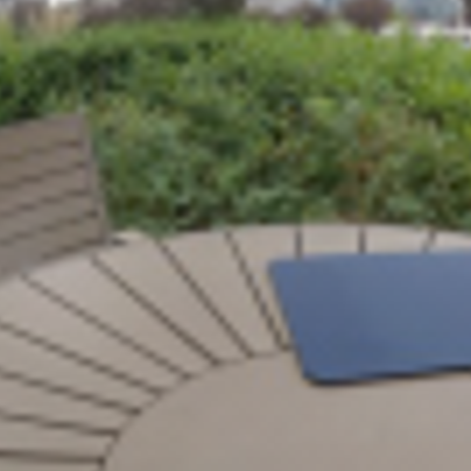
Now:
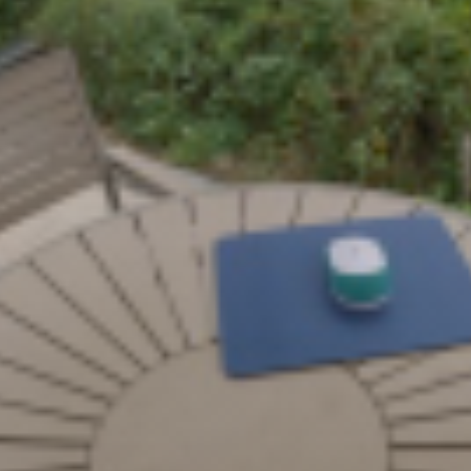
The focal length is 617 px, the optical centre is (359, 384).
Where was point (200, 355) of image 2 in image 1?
[266, 361]
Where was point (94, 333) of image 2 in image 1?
[113, 340]
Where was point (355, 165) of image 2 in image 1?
hidden
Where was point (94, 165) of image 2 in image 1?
[100, 244]
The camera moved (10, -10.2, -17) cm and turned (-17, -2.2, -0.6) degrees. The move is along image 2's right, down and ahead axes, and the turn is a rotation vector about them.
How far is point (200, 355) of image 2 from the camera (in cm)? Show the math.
Same point in image 1: (266, 361)
Lens distortion: small
Without the rotation = (266, 361) rotated by (17, 2.2, 0.6) degrees = (287, 170)
Disparity in y = 170 − 355 = -185 px
Pixels from centre = 170 − 384 = -214 px
Depth = (focal length × move down − pixels from centre × move ahead) ÷ disparity = (617 × (-10.2) − (-214) × (-17)) ÷ (-185) = (-6293.4 − 3638) ÷ (-185) = -9931.4 ÷ (-185) = 53.7 cm
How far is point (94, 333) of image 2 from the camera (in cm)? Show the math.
Same point in image 1: (113, 340)
Lens distortion: too large to triangulate
Depth ≈ 55.6 cm
